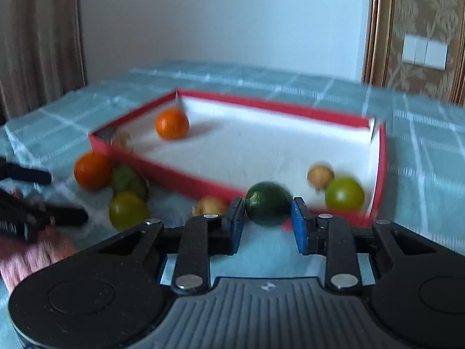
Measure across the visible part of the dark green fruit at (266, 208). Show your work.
True size ≈ 2.4 cm
Endpoints: (265, 226), (269, 182)
Size in pixels = √((269 - 265)² + (226 - 182)²) = 44 px
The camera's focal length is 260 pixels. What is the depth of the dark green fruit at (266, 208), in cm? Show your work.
Distance = focal length × true size / size in pixels = 260 × 2.4 / 44 = 14.2 cm
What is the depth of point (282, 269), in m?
0.17
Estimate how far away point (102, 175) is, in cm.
22.2
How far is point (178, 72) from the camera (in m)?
0.65
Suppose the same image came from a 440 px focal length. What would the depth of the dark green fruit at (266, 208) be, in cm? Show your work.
Distance = focal length × true size / size in pixels = 440 × 2.4 / 44 = 24.0 cm
